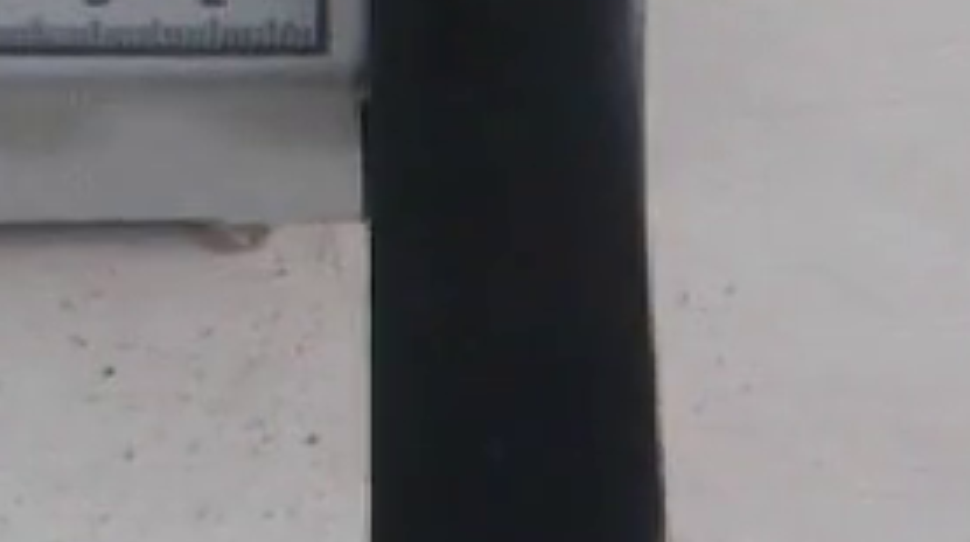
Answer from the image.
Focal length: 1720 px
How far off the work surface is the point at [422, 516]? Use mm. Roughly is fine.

74 mm

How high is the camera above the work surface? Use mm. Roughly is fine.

171 mm

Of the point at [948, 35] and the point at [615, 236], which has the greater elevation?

The point at [615, 236]

